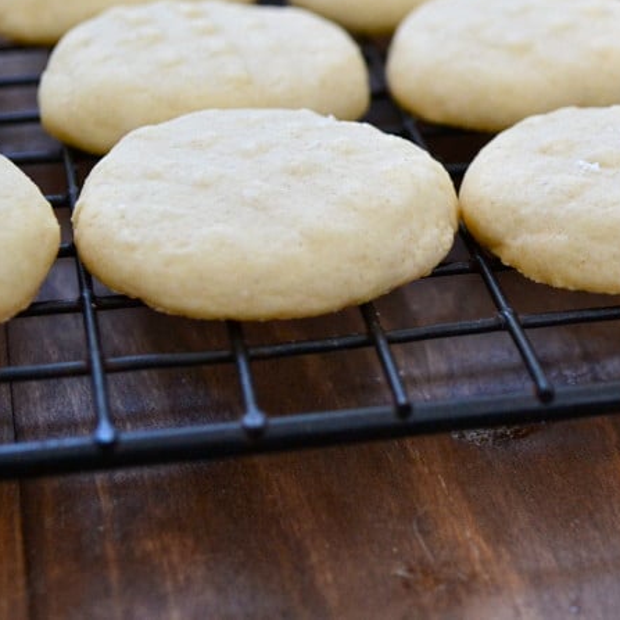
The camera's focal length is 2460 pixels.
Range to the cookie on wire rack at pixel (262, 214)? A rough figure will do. About 34cm from the camera.
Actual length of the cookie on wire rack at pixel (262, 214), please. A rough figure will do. About 5cm.
